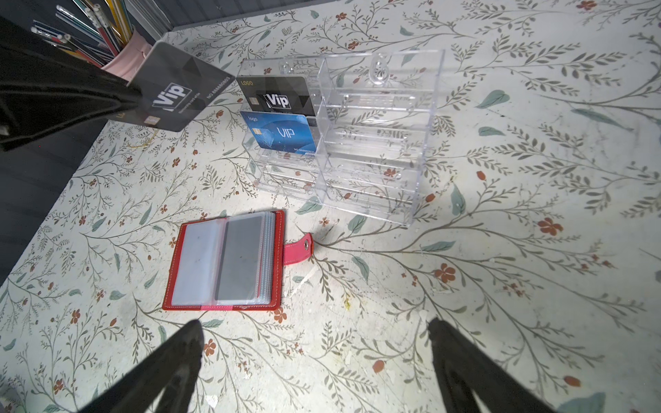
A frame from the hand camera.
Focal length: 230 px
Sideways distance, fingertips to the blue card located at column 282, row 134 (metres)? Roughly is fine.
Left 0.05 metres.
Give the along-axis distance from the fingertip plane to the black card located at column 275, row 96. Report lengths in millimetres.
Around 194 millimetres.
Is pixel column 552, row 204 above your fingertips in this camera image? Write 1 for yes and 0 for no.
1.
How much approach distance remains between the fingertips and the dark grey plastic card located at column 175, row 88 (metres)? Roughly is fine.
Around 0.10 metres.
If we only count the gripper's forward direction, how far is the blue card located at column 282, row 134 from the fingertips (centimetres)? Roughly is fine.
Around 20 centimetres.
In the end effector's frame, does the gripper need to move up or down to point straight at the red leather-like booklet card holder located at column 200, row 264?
Down.
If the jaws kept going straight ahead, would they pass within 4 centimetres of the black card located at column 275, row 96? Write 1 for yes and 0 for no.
0
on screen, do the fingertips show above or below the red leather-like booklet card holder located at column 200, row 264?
Below.
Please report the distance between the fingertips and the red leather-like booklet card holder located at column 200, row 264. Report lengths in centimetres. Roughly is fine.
Around 24 centimetres.
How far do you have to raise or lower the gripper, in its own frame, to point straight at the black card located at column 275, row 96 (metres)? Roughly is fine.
Up 0.07 metres.
